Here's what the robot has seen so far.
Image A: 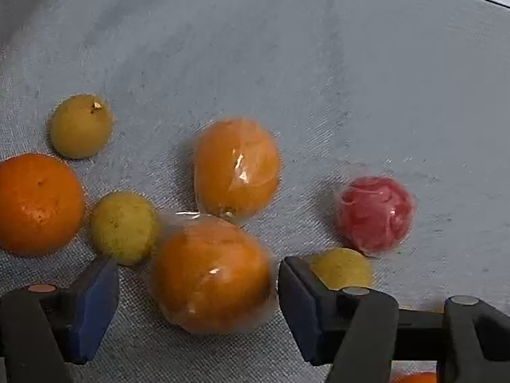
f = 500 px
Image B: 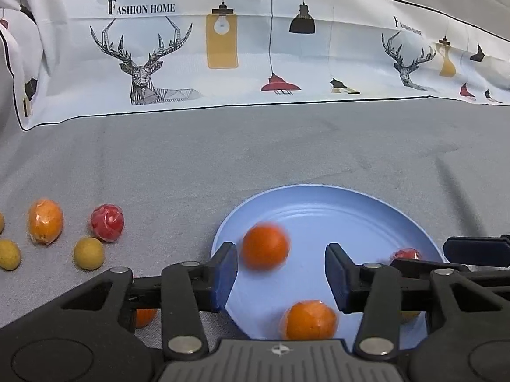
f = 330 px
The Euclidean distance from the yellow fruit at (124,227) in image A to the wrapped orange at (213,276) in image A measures 4.4 cm.
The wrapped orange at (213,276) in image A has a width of 4.1 cm.
